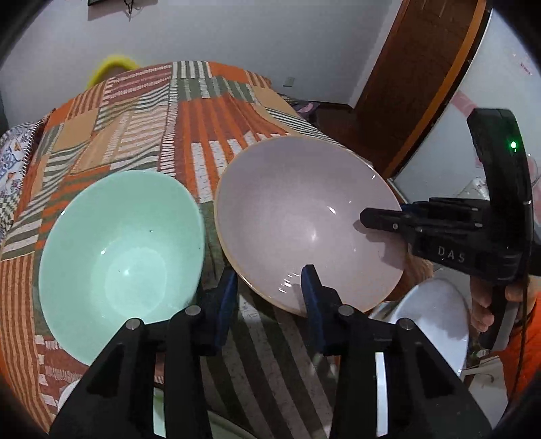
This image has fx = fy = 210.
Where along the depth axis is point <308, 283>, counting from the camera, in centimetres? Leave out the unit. 10.1
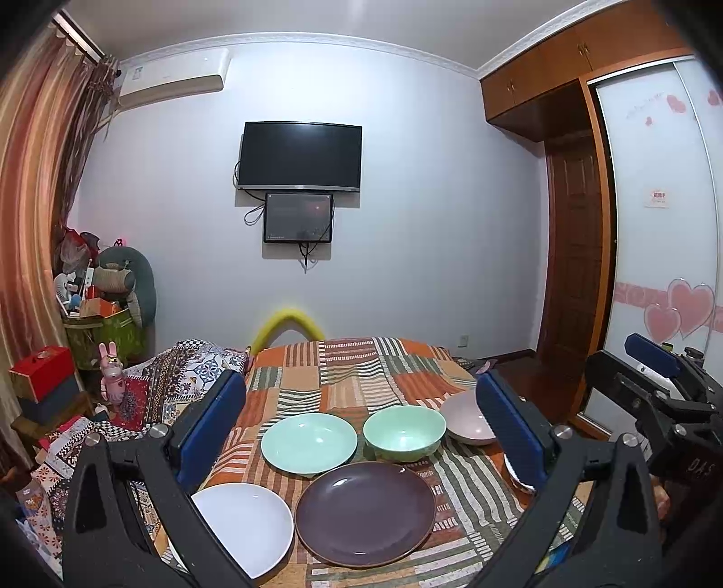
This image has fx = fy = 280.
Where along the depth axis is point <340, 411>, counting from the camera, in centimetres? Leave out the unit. 59.5
